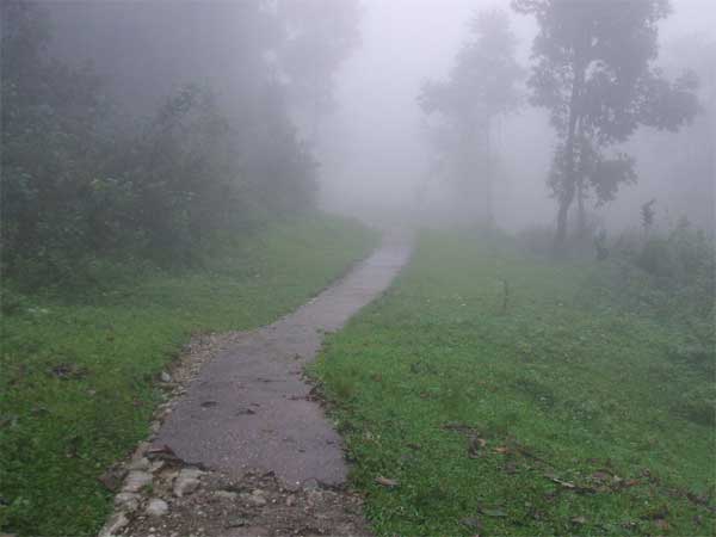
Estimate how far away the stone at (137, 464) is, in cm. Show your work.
Edge pixels: (129, 465), (150, 464)
Actual size ~ 23.0 cm
Size in pixels = sqrt((150 - 129)**2 + (465 - 464)**2) = 21 px
Focal length ~ 590 px
Distance = focal length * actual size / size in pixels = 590 * 23.0 / 21 = 646.2 cm
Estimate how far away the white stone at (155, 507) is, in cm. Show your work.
Edge pixels: (145, 506), (168, 506)
Actual size ~ 22.0 cm
Size in pixels = 168 - 145 = 23 px
Distance = focal length * actual size / size in pixels = 590 * 22.0 / 23 = 564.3 cm
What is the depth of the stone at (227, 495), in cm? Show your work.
Edge pixels: (214, 494), (236, 496)
Actual size ~ 22.5 cm
Size in pixels = sqrt((236 - 214)**2 + (496 - 494)**2) = 22 px
Distance = focal length * actual size / size in pixels = 590 * 22.5 / 22 = 603.4 cm
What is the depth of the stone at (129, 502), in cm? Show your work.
Edge pixels: (114, 502), (139, 502)
Actual size ~ 24.4 cm
Size in pixels = 139 - 114 = 25 px
Distance = focal length * actual size / size in pixels = 590 * 24.4 / 25 = 575.8 cm
